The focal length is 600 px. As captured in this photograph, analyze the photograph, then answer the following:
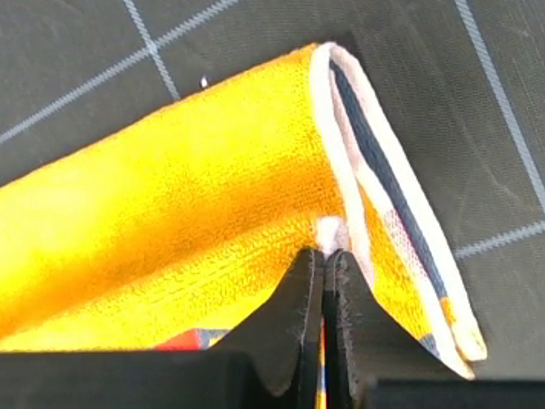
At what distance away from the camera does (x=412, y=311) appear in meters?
0.189

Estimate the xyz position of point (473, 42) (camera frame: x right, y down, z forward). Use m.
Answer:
(0.060, -0.049, 0.174)

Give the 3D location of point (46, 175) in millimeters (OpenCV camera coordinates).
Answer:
(-81, -11, 224)

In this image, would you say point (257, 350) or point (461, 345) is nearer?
point (257, 350)

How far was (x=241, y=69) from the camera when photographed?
208 mm

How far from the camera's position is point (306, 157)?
17.5cm

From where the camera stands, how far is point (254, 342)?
0.087 m

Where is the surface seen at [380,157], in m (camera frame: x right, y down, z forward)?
(0.035, -0.015, 0.192)

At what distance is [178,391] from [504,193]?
0.559 ft

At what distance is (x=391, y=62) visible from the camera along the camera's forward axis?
18.6cm

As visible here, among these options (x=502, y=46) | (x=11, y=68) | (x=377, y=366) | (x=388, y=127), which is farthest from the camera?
(x=11, y=68)

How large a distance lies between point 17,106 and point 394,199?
159mm

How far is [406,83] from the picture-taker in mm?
186

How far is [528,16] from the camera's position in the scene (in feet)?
0.543

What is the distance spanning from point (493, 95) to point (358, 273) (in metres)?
0.088

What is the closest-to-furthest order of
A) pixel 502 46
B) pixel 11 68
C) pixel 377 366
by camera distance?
pixel 377 366
pixel 502 46
pixel 11 68

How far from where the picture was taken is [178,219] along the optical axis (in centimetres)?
19.9

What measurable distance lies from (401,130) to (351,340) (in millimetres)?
117

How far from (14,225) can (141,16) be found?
9.0 centimetres

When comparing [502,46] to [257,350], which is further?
[502,46]

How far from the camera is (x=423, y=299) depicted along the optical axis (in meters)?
0.189

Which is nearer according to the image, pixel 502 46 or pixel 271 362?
pixel 271 362

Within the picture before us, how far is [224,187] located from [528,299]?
0.349ft
